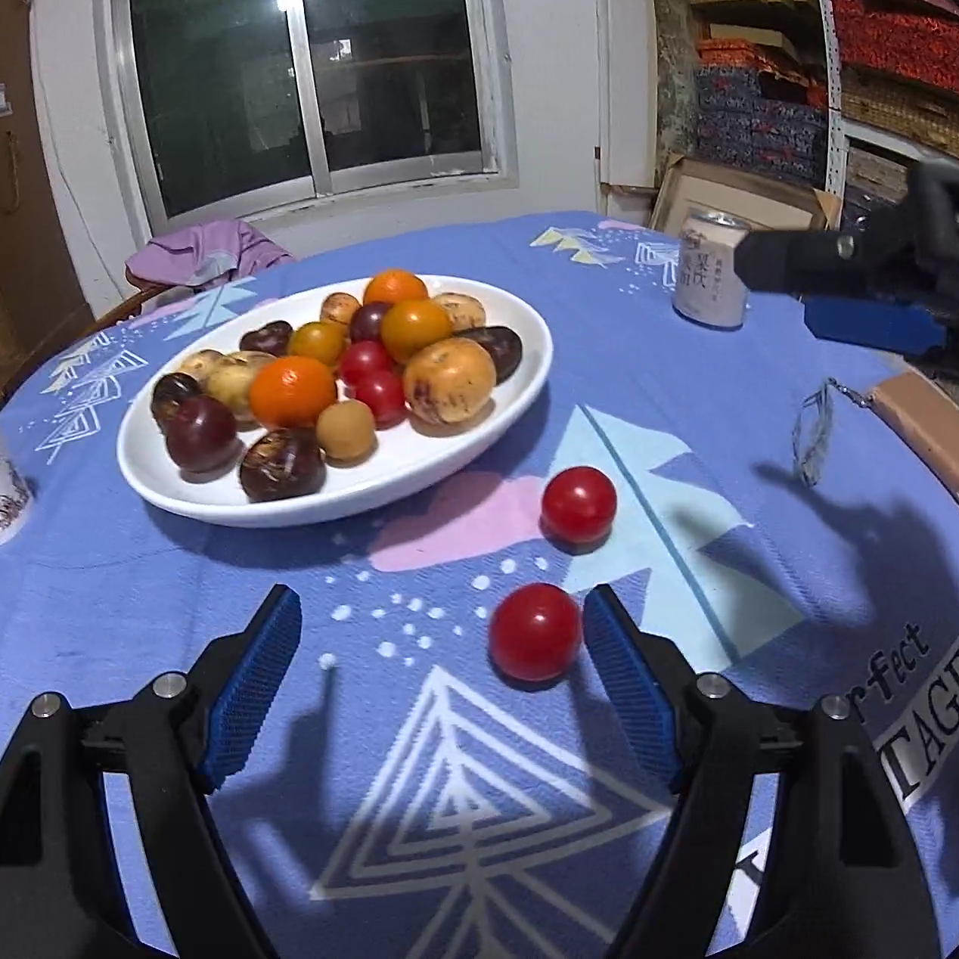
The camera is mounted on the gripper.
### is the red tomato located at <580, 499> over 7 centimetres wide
Nope.

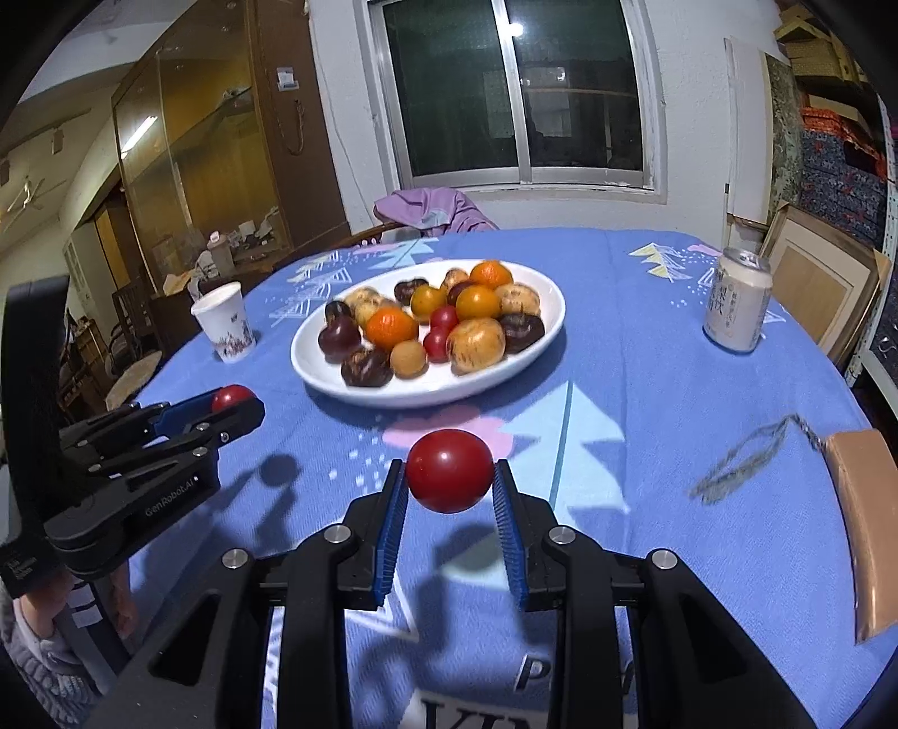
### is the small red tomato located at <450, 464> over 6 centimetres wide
Nope.

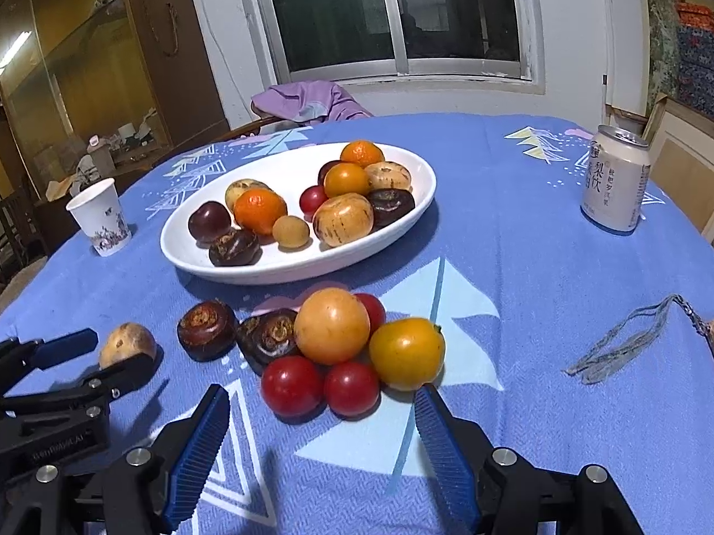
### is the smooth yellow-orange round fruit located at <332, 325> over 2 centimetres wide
Yep.

